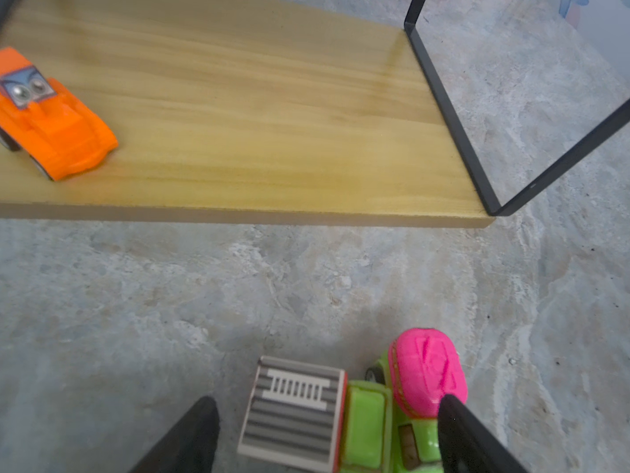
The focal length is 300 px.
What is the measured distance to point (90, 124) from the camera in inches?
5.16

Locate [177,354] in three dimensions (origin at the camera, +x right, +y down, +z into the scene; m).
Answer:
(-0.055, 0.044, 0.122)

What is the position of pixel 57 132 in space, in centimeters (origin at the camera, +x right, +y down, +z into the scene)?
(-9.9, -3.8, 12.0)

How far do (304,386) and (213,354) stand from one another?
0.166 ft

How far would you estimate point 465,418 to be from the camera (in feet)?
0.257

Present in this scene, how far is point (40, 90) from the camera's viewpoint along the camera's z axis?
121 mm

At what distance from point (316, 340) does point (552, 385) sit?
13.0 centimetres

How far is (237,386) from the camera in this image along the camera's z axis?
121 millimetres

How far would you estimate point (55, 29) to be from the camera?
0.175 m

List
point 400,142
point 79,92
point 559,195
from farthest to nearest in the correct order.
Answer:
point 559,195 > point 400,142 > point 79,92

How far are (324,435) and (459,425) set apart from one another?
0.124ft

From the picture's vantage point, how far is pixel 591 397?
0.505 feet

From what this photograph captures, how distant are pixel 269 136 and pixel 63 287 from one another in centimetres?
11.6

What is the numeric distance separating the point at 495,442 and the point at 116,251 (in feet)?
0.501

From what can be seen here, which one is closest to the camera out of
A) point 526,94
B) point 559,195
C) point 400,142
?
point 400,142

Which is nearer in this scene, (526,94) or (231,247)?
(231,247)

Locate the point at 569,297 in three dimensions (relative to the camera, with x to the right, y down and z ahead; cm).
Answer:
(16.4, 3.7, 18.4)

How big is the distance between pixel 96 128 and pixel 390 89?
18.9 cm

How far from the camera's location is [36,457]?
100 millimetres

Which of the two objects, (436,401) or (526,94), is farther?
(526,94)

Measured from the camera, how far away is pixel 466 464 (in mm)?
73

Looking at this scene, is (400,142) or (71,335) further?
(400,142)

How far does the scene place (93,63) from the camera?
0.557ft
